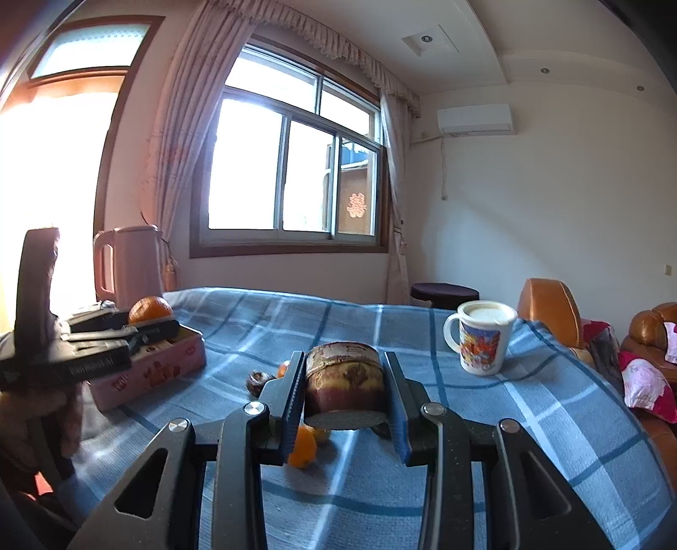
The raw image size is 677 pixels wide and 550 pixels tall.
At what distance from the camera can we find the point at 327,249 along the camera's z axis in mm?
1929

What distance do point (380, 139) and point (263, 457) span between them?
2.740 meters

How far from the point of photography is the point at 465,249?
2.282 meters

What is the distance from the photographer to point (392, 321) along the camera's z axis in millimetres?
482

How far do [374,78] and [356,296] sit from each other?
2.038 m

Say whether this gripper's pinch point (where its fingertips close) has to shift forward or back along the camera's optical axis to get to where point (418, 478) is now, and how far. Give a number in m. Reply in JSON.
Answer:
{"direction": "forward", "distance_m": 0.042}

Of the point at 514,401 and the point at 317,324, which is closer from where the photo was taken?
the point at 514,401

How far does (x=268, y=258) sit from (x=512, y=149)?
235.3 centimetres

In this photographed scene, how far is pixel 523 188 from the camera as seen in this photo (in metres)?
1.790

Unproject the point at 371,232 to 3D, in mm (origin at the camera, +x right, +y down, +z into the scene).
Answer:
(287, -572, 2445)

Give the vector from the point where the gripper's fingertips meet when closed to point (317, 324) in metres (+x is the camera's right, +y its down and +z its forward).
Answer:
(-0.046, 0.027, 0.362)

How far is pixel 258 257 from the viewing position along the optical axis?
1505 mm

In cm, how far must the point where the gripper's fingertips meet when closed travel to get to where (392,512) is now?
13.3

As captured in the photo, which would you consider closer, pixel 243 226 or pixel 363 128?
pixel 243 226

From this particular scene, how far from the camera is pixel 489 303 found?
388mm

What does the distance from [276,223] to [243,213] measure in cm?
24.8

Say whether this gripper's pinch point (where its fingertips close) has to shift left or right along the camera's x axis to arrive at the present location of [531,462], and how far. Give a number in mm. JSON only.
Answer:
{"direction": "right", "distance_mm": 52}

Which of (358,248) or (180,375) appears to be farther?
(358,248)

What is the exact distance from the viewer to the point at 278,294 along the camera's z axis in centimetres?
57.3

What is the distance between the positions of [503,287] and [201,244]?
7.892 feet

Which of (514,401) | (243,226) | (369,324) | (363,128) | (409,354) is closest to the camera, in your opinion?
(514,401)

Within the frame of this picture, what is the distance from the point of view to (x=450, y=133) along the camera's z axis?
214.2 centimetres

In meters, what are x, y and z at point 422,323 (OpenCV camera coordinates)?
(0.152, 0.059, 0.470)

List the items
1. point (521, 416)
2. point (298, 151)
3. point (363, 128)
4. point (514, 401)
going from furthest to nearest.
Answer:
point (363, 128)
point (298, 151)
point (514, 401)
point (521, 416)

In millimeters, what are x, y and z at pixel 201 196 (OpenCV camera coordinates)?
(-745, -505, 1170)

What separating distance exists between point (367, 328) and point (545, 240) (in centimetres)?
220.9

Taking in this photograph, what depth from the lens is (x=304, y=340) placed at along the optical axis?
45.4 cm
